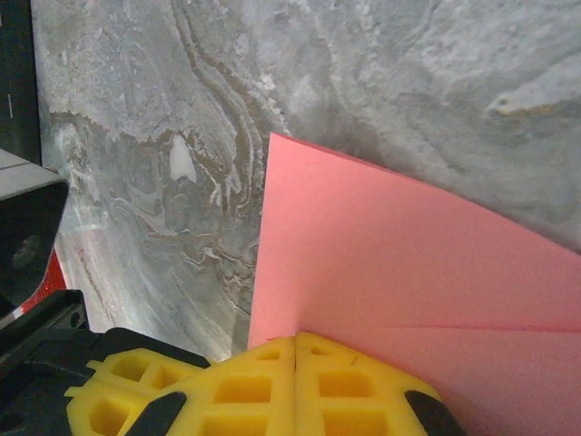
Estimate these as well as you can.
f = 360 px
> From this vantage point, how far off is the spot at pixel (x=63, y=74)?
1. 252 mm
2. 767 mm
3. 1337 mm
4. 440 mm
1
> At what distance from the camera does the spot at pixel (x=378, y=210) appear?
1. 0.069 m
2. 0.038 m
1
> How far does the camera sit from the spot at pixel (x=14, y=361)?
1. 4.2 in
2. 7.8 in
1
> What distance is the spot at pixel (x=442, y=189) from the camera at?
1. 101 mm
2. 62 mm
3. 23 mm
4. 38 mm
2
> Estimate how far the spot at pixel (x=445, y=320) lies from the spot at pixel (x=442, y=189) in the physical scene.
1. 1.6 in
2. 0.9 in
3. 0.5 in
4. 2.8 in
2
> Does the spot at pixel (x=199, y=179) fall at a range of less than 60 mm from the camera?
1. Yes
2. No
2
